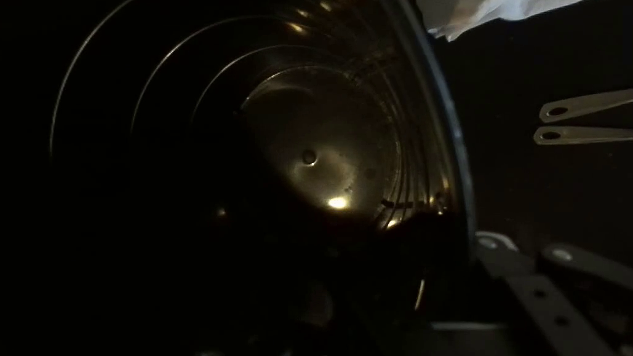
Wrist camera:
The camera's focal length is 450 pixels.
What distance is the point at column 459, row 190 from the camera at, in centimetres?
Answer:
roughly 11.0 centimetres
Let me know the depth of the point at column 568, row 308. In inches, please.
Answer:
roughly 3.6 inches
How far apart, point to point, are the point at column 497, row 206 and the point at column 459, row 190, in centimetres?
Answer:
roughly 37.8 centimetres
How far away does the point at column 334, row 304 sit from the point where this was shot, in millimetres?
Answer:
roughly 107 millimetres
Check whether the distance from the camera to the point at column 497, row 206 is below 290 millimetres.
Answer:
no
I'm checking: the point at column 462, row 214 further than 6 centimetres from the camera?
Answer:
yes
